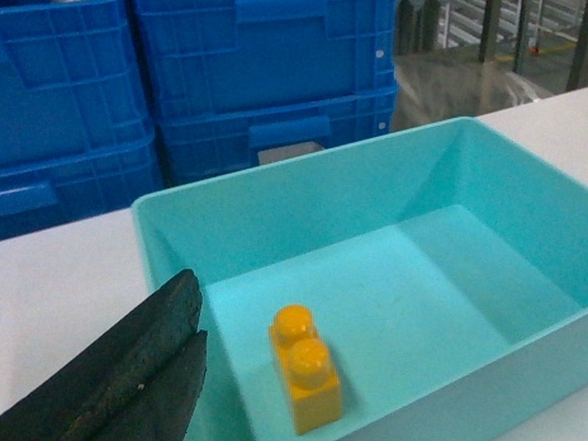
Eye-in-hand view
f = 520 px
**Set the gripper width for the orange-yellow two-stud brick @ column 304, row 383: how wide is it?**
About 1.2 inches, judging by the image.

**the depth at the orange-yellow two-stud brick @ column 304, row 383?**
The orange-yellow two-stud brick @ column 304, row 383 sits about 11.8 inches away.

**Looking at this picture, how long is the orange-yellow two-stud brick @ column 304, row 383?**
I'd guess 2.9 inches.

